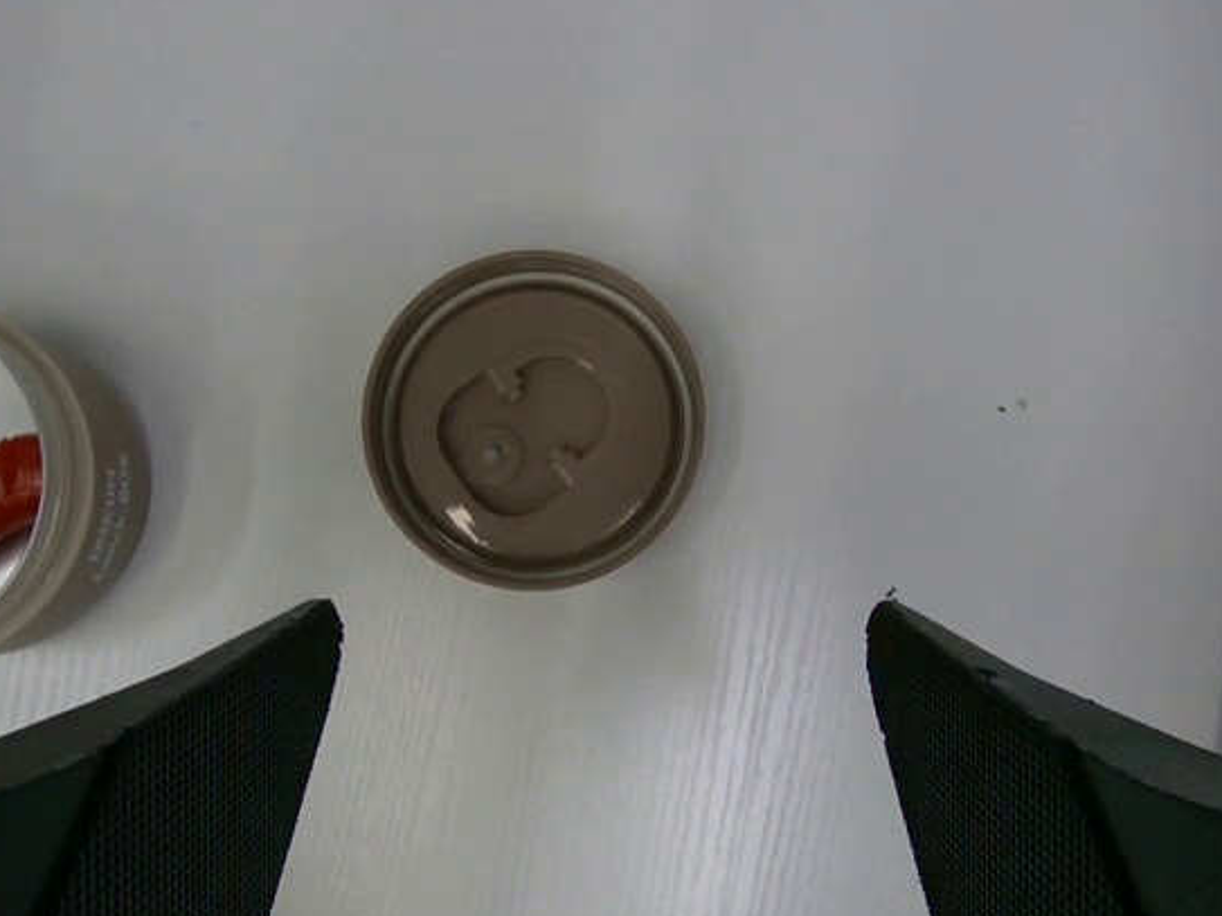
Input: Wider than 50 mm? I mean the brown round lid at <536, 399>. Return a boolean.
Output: true
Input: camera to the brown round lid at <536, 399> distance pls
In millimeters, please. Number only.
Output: 314
